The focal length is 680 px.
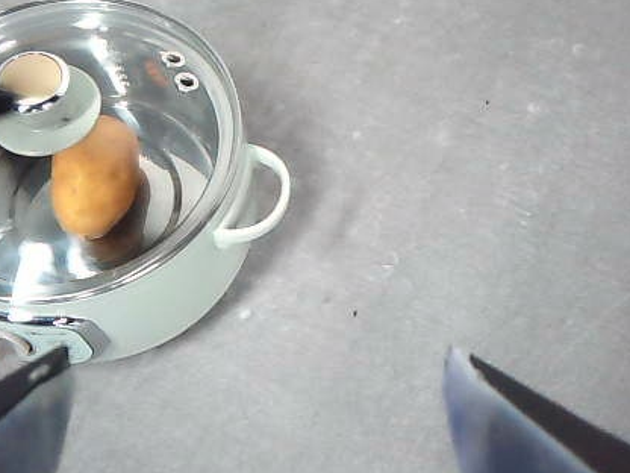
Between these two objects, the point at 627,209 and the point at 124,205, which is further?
the point at 627,209

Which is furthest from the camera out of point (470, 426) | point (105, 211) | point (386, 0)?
point (386, 0)

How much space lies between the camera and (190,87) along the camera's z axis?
47.4 cm

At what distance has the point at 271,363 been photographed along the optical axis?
20.31 inches

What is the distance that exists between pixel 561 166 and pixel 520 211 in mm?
59

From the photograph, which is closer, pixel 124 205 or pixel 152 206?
pixel 124 205

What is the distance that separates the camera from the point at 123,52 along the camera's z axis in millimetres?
481

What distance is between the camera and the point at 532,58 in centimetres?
65.1

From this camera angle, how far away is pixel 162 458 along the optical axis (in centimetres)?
48.1

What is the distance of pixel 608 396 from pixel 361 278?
0.637ft

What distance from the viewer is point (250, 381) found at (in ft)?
1.670

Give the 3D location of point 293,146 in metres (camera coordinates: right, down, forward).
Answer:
(-0.019, -0.080, 0.603)

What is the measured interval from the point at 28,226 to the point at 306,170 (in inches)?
9.23

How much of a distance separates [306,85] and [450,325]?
0.256m

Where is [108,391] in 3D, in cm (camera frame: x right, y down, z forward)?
(-15.4, 11.6, 50.1)

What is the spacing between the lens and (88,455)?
480 millimetres

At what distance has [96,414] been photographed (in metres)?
0.493

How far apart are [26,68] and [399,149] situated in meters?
0.324

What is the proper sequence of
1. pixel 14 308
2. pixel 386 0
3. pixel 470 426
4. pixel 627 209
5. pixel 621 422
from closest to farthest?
1. pixel 470 426
2. pixel 14 308
3. pixel 621 422
4. pixel 627 209
5. pixel 386 0

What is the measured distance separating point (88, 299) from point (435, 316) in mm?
268

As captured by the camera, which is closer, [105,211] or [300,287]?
[105,211]

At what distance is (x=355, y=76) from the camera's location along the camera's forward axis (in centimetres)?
63.9

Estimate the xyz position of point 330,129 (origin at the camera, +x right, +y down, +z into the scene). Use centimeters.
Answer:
(1.4, -9.6, 61.2)
